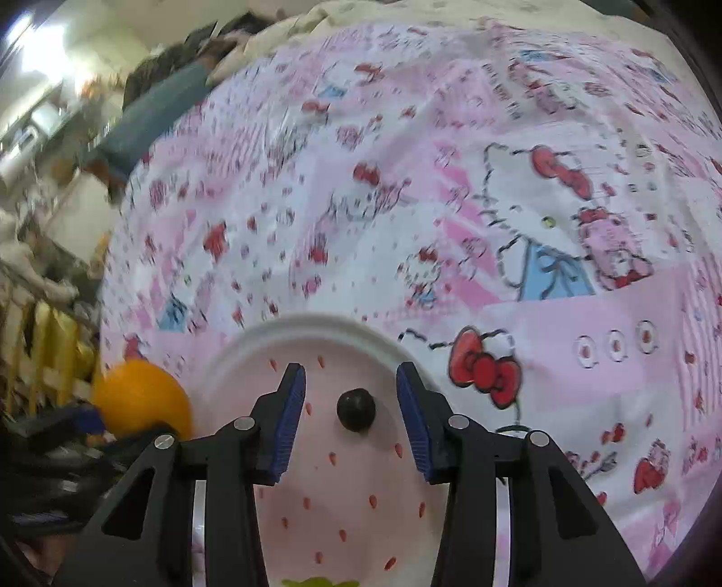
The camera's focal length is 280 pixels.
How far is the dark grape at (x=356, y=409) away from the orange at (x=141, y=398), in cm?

About 11.7 centimeters.

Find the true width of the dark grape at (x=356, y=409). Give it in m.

About 0.023 meters.

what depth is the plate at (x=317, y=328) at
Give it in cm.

About 16.5 centimeters.

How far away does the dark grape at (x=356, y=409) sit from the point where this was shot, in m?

About 0.145 meters.

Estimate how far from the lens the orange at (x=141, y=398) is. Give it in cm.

About 10.7 centimeters.

